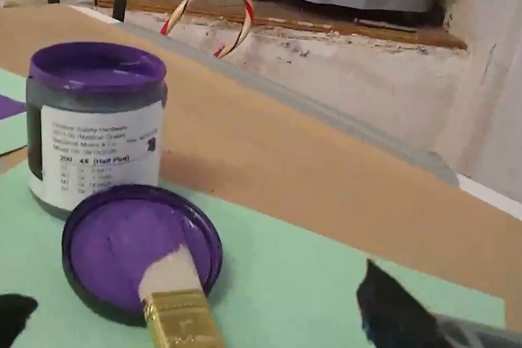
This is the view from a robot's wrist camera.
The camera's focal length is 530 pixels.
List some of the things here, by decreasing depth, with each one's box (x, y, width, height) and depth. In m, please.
1. purple jar lid: [29, 42, 137, 52], 0.307 m
2. purple paint jar: [26, 42, 141, 173], 0.248 m
3. purple jar lid: [62, 184, 161, 140], 0.243 m

